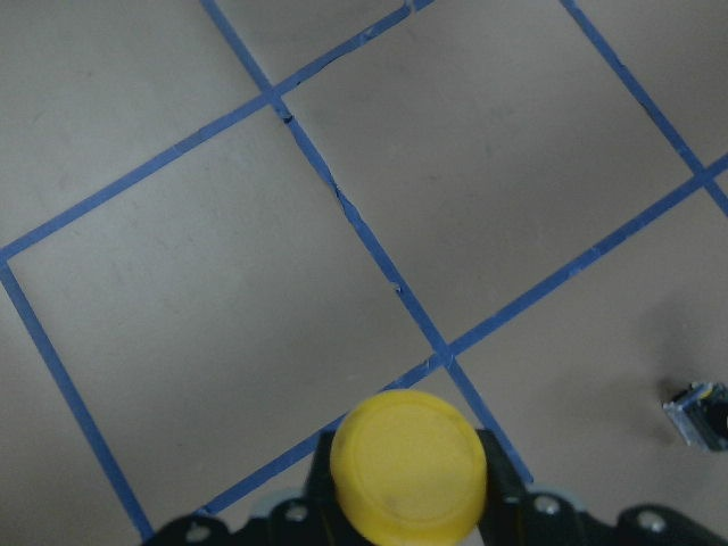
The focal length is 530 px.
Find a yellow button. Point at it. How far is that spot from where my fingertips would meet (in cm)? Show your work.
Where the fingertips would meet: pixel (405, 467), depth ≈ 16.0 cm
Yellow button: pixel (407, 455), depth ≈ 13.4 cm
Forward = object depth - fingertip depth = 13.4 - 16.0 = -2.6 cm
Right of the fingertips ≈ -0.1 cm
Down from the fingertips ≈ -1.3 cm
Distance = √(forward² + right² + down²) = √((-2.6)² + (-0.1)² + (-1.3)²) = 2.9 cm
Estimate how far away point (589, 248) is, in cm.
39.2
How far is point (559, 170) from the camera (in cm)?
40.2
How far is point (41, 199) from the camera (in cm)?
40.0
